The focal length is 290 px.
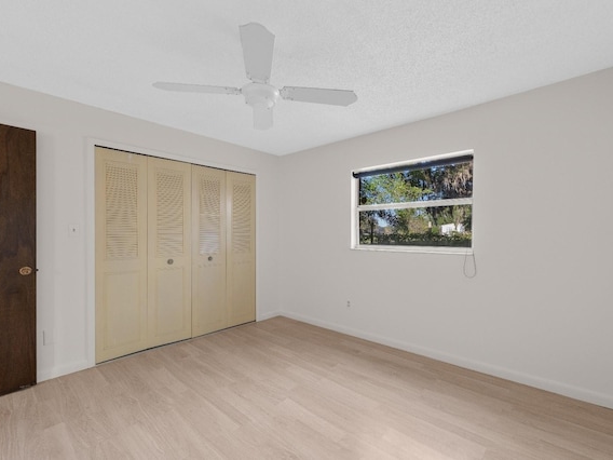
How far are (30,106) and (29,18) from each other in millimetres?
1197

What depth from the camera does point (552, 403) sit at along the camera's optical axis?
208cm

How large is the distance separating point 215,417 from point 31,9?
2698 millimetres

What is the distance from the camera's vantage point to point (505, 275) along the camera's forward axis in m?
2.47

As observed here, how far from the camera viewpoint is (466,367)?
8.81 ft

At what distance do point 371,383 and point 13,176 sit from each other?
3.43 metres

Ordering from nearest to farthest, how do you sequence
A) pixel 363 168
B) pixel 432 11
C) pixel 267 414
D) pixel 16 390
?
pixel 432 11 < pixel 267 414 < pixel 16 390 < pixel 363 168

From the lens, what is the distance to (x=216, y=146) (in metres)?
3.84

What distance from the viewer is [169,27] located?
1.72 m

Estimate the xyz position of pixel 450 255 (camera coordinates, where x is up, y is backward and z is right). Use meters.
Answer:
(-0.26, -2.81, 1.46)

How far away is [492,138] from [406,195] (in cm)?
104

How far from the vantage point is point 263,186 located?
443 centimetres

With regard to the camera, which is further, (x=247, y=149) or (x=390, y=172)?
(x=247, y=149)

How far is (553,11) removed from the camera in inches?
58.6

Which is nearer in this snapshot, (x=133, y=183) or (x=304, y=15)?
(x=304, y=15)

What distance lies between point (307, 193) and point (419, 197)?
1.64 metres

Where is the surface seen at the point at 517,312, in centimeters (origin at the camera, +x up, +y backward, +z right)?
(-72, -240, 184)

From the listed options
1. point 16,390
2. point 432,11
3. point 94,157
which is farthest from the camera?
point 94,157

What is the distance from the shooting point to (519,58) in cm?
190

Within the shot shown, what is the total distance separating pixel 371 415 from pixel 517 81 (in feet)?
9.16

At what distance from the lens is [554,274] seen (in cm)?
223

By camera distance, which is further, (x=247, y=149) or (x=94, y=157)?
(x=247, y=149)

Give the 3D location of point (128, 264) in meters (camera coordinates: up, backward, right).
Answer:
(-0.36, -3.14, -1.87)
